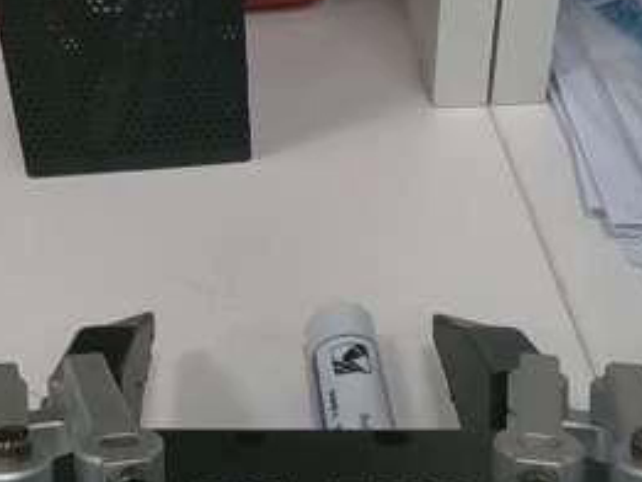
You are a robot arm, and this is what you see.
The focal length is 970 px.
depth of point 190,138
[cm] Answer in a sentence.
Point 190,138 lies at roughly 29.7 centimeters from the camera.
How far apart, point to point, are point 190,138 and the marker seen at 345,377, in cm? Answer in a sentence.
The Euclidean distance from point 190,138 to the marker seen at 345,377 measures 11.1 centimeters.
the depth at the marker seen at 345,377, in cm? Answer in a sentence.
The distance from the camera to the marker seen at 345,377 is 21.7 centimeters.
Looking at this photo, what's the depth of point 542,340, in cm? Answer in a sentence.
Point 542,340 lies at roughly 24.7 centimeters from the camera.
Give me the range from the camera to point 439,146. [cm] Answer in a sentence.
The distance between the lens and point 439,146 is 31.1 centimeters.
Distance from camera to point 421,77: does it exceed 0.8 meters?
no
